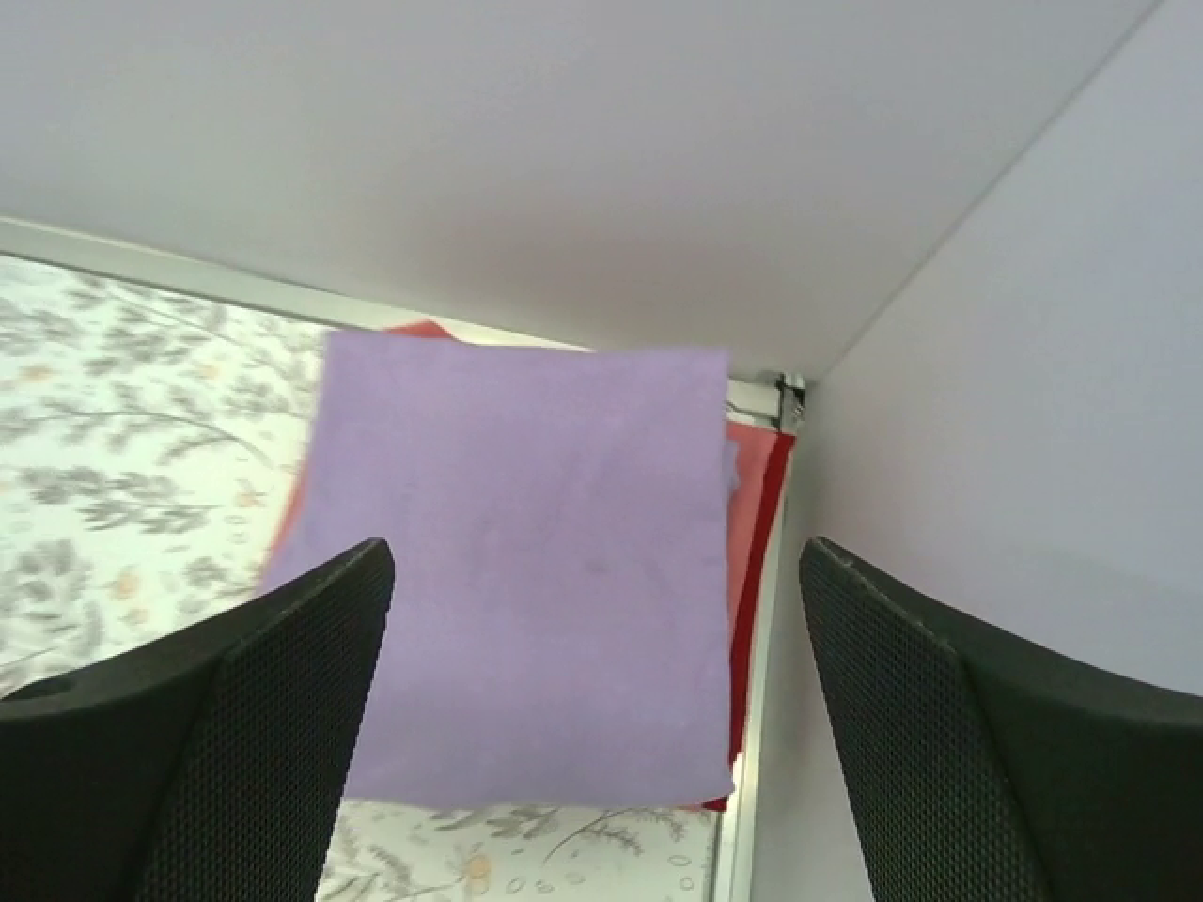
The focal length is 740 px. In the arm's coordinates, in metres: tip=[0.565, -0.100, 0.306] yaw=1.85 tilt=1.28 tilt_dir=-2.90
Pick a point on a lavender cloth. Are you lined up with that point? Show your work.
Lavender cloth: at (546, 489)
Where the gripper would land if it went straight down: (539, 680)
Error right in the image ~ 0.000 m
Error up in the image ~ 0.093 m
Image right, in the arm's axes = (cos(yaw), sin(yaw)) = (cos(1.85), sin(1.85)) = (-0.276, 0.961)
Image up, in the arm's axes = (-sin(yaw), cos(yaw)) = (-0.961, -0.276)
Move = error right * image right + error up * image up = 0.000 * (-0.276, 0.961) + 0.093 * (-0.961, -0.276) = (-0.089, -0.026) m
Target = tip + move = (0.565, -0.100) + (-0.089, -0.026) = (0.476, -0.126) m
Distance to move = sqrt((-0.089)**2 + (-0.026)**2) = 0.093 m
Lined up (within 0.02 m)? 0.093 >= 0.02, so no
